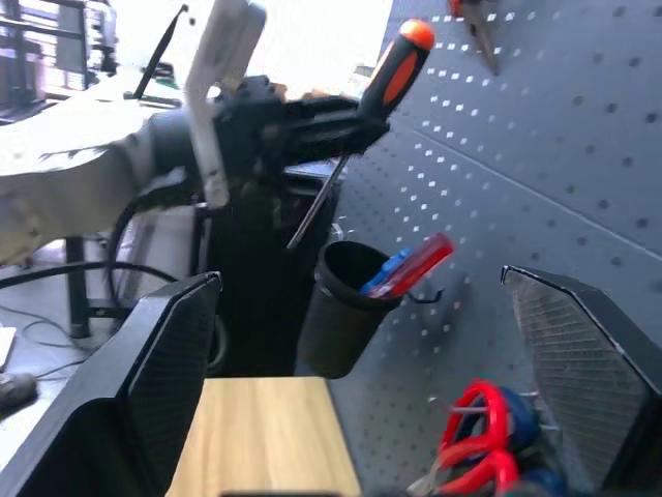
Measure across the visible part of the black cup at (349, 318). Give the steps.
True size ≈ 13.4 cm
Endpoints: (335, 378), (368, 246)
Size in the image = sqrt((368 - 335)^2 + (378 - 246)^2) = 136 px
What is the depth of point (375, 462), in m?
0.445
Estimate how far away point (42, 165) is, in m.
0.185
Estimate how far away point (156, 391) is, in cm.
6.9
